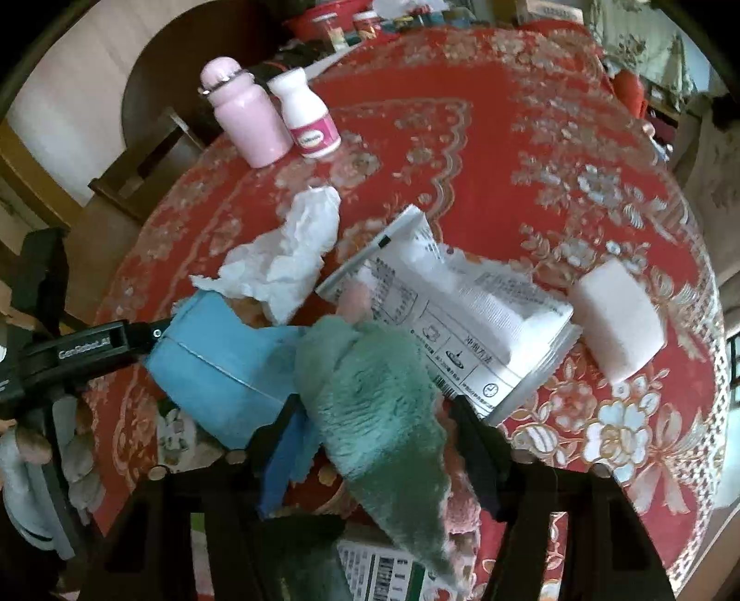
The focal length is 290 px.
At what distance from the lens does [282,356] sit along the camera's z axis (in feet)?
0.475

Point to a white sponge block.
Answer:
(618, 319)

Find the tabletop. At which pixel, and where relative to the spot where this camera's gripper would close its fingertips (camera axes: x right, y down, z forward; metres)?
(532, 153), offset (0.151, -0.203, 0.072)

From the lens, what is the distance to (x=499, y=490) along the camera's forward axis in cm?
6.5

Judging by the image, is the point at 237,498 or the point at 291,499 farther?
the point at 291,499

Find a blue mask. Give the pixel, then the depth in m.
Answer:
(218, 370), 0.134 m

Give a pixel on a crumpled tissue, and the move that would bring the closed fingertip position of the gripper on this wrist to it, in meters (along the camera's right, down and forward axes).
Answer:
(287,259), offset (-0.054, -0.080, 0.042)

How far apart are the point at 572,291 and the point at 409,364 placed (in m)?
0.100

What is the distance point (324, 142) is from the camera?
0.854 feet

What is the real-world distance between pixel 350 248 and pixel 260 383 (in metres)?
0.118

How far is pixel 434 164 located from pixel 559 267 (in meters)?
0.144

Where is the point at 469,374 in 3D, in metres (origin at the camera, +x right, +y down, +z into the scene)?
(0.044, 0.021, 0.122)

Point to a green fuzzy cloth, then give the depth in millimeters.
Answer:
(384, 416), 95 millimeters

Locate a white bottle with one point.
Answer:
(308, 118)

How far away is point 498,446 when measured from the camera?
7.8 centimetres

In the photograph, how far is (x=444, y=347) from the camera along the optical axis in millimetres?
129

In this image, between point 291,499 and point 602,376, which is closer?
point 602,376

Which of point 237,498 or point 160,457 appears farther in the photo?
point 160,457

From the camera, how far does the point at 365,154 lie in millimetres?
255

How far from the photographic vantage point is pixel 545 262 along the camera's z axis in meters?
0.157

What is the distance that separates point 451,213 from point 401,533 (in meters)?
0.198

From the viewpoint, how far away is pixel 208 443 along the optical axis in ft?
0.418

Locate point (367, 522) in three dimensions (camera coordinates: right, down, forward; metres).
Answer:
(-0.002, 0.101, 0.125)
